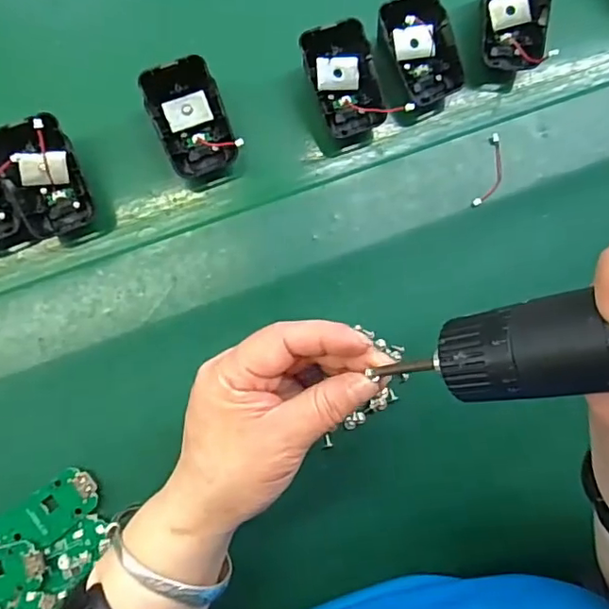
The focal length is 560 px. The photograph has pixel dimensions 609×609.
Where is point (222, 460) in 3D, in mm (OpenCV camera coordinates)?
(-36, 68, 252)

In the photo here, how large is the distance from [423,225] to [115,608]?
10.71 inches

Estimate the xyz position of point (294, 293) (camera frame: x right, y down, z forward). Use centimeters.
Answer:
(-0.7, -0.8, 36.6)

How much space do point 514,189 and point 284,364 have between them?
220 mm

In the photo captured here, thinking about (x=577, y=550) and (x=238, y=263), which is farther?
(x=238, y=263)

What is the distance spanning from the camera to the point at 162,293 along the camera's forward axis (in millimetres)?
362

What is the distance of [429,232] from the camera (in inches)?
14.52

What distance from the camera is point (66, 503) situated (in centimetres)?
34.9

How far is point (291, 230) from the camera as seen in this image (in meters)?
0.366

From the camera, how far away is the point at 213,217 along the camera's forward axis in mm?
370

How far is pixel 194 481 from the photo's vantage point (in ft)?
0.840

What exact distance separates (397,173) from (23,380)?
274 millimetres

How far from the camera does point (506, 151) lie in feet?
1.231

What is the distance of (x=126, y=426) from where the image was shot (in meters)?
0.359

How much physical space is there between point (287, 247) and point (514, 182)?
161 mm

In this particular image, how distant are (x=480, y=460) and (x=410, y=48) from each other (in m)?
0.269

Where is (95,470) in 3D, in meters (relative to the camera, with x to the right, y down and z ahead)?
(-0.127, 0.101, 0.355)

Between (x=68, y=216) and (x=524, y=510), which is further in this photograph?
(x=68, y=216)

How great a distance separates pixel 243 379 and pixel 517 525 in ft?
0.630

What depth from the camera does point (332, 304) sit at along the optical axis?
0.367 m
